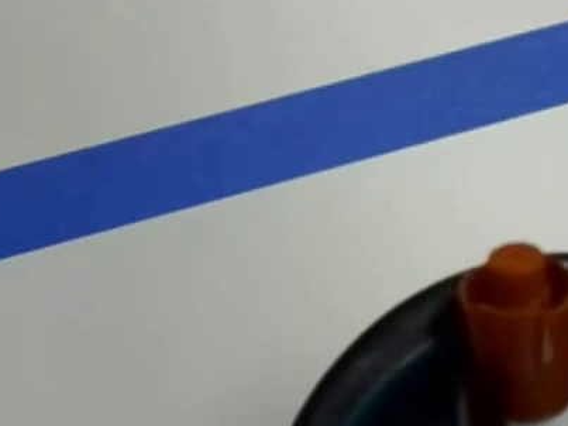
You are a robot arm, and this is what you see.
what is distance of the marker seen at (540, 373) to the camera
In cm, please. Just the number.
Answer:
15.1
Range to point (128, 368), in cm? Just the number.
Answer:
26.2
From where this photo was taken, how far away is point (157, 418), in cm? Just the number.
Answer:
25.8
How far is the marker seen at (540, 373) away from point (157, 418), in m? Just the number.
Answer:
0.131
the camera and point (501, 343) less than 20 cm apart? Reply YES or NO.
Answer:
YES
